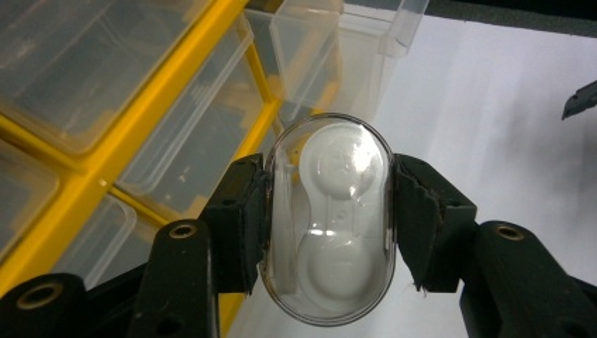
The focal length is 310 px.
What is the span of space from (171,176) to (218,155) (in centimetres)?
4.3

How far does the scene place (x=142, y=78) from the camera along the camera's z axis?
14.0cm

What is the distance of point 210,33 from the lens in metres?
0.16

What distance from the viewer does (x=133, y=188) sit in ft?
0.45

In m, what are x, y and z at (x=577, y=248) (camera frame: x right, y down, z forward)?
(0.253, 0.072, 0.273)

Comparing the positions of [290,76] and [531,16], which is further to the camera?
[531,16]

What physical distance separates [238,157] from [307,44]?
0.09 metres

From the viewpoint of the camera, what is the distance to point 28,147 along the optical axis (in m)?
0.10

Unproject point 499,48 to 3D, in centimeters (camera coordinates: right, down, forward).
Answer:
(26.6, -15.8, 39.8)

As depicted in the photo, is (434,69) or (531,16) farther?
(531,16)

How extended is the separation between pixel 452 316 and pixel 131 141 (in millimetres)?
280

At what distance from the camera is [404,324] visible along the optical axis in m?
0.26

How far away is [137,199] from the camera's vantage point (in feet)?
0.48

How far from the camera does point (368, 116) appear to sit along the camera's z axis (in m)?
0.23

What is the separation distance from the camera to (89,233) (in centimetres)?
12.4

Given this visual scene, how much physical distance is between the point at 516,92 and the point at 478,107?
5.2cm

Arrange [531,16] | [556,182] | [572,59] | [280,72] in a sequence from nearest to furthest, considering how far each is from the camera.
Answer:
[280,72] → [556,182] → [572,59] → [531,16]

